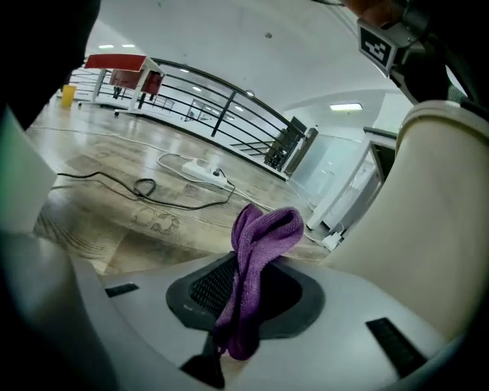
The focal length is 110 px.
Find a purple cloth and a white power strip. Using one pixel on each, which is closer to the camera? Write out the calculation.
Purple cloth: pixel (260, 237), depth: about 9.8 cm
White power strip: pixel (192, 169), depth: about 50.1 cm
Compare the depths: 9.8 < 50.1
Answer: purple cloth
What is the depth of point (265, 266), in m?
0.09
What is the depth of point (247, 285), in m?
0.09
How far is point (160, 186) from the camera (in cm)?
33.2
